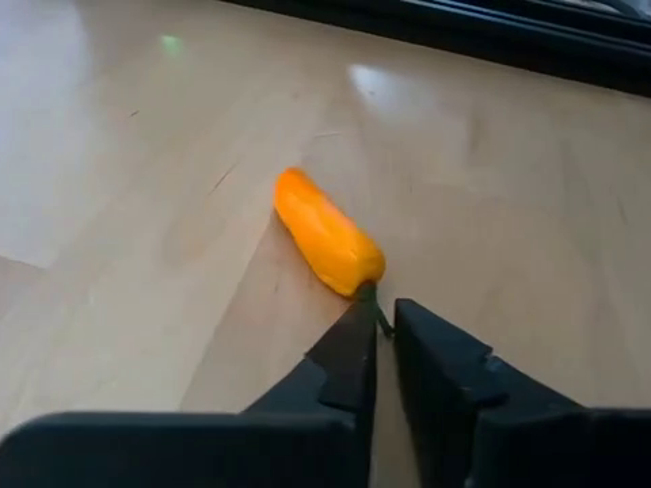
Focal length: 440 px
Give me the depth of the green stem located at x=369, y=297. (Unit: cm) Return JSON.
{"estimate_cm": 10.3}
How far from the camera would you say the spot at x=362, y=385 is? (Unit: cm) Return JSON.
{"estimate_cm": 6.5}
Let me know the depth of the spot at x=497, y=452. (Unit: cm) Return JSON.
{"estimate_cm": 5.0}
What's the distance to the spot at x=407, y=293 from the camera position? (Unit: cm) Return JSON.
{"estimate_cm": 10.8}
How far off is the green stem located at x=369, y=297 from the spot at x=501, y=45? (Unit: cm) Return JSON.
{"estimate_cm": 22.9}
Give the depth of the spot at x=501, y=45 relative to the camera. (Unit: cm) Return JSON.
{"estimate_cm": 26.3}
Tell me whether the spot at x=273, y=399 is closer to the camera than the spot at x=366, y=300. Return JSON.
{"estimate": true}
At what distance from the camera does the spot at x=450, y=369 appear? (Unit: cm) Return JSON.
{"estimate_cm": 6.8}
